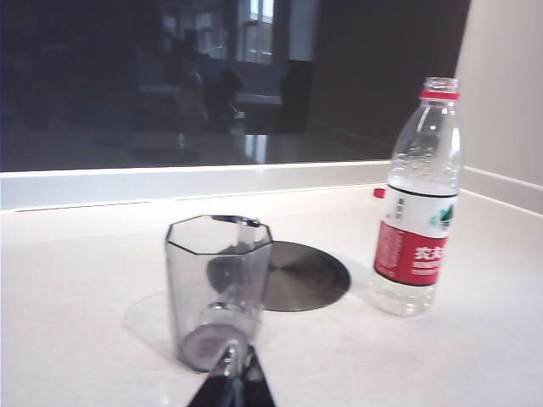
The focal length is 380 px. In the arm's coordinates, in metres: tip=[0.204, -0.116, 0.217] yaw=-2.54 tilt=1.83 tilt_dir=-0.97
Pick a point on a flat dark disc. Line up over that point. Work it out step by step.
Flat dark disc: at (301, 276)
Going straight down, the gripper lands: below the image
Gap right in the image ≈ 0.041 m
Gap up in the image ≈ 0.326 m
Image right, in the arm's axes = (cos(yaw), sin(yaw)) = (cos(-2.54), sin(-2.54)) = (-0.824, -0.566)
Image up, in the arm's axes = (-sin(yaw), cos(yaw)) = (0.566, -0.824)
Move = gap right · image right + gap up · image up = 0.041 · (-0.824, -0.566) + 0.326 · (0.566, -0.824) = (0.151, -0.292) m
New position = tip + move = (0.204, -0.116) + (0.151, -0.292) = (0.355, -0.408) m
Distance to move = √(0.151² + (-0.292)²) = 0.329 m
Lined up before moving (within 0.02 m)? 0.329 ≥ 0.02, so no
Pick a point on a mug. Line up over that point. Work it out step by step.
Mug: at (220, 288)
Going straight down, the gripper lands: below the image
Gap right in the image ≈ -0.029 m
Gap up in the image ≈ 0.162 m
Image right, in the arm's axes = (cos(yaw), sin(yaw)) = (cos(-2.54), sin(-2.54)) = (-0.824, -0.566)
Image up, in the arm's axes = (-sin(yaw), cos(yaw)) = (0.566, -0.824)
Move = gap right · image right + gap up · image up = -0.029 · (-0.824, -0.566) + 0.162 · (0.566, -0.824) = (0.116, -0.117) m
New position = tip + move = (0.204, -0.116) + (0.116, -0.117) = (0.320, -0.233) m
Distance to move = √(0.116² + (-0.117)²) = 0.165 m
Lined up before moving (within 0.02 m)? 0.165 ≥ 0.02, so no
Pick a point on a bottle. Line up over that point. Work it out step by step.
Bottle: at (417, 203)
Going straight down, the gripper lands: below the image
Gap right in the image ≈ 0.136 m
Gap up in the image ≈ 0.258 m
Image right, in the arm's axes = (cos(yaw), sin(yaw)) = (cos(-2.54), sin(-2.54)) = (-0.824, -0.566)
Image up, in the arm's axes = (-sin(yaw), cos(yaw)) = (0.566, -0.824)
Move = gap right · image right + gap up · image up = 0.136 · (-0.824, -0.566) + 0.258 · (0.566, -0.824) = (0.034, -0.290) m
New position = tip + move = (0.204, -0.116) + (0.034, -0.290) = (0.238, -0.406) m
Distance to move = √(0.034² + (-0.290)²) = 0.292 m
Lined up before moving (within 0.02 m)? 0.292 ≥ 0.02, so no
